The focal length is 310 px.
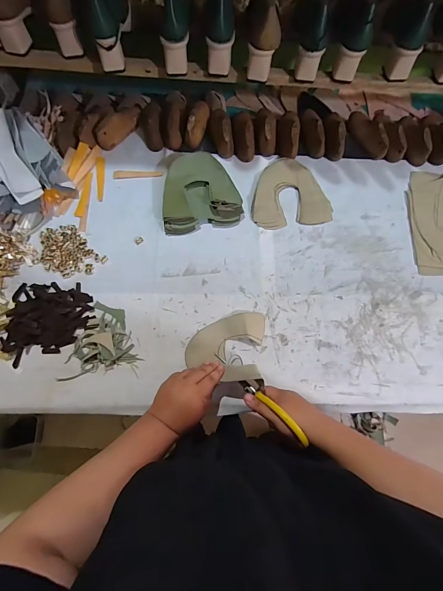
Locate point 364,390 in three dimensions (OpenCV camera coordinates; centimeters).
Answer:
(26.5, 17.5, 57.3)

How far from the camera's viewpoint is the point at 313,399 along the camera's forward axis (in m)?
0.569

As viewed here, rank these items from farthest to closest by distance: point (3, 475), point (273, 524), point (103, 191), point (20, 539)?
point (3, 475), point (103, 191), point (20, 539), point (273, 524)

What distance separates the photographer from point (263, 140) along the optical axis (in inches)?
28.31

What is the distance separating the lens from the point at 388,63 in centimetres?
66.9

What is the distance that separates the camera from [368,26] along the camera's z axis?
591 millimetres

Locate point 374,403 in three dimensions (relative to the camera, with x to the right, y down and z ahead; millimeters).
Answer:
(280, 197, 566)

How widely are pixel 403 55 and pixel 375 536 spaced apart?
0.829 meters

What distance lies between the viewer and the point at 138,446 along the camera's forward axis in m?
0.441

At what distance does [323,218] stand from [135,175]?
44.2 cm

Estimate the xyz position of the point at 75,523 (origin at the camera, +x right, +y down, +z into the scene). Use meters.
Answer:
(-0.159, 0.249, 0.338)

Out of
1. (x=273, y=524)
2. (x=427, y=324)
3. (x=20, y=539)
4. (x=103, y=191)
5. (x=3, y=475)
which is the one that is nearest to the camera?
(x=273, y=524)

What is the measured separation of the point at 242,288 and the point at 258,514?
43.8 centimetres

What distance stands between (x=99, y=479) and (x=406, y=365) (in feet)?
1.817

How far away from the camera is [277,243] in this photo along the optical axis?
2.197ft

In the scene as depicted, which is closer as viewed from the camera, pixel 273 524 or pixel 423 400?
pixel 273 524

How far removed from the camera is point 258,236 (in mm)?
674

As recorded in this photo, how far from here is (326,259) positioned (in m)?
0.661

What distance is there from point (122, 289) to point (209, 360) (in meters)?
0.229

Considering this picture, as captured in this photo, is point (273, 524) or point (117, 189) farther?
point (117, 189)

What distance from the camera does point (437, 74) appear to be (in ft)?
2.216

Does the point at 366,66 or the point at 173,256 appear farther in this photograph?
the point at 366,66

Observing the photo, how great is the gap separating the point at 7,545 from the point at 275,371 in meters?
0.431
